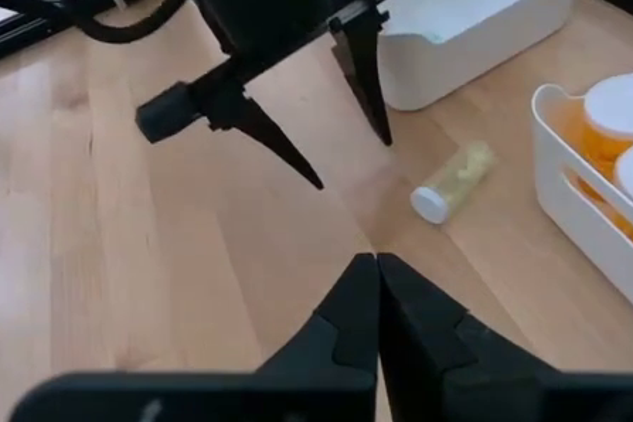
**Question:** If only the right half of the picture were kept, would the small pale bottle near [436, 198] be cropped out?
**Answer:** No

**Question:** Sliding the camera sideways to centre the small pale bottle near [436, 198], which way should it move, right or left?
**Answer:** Right

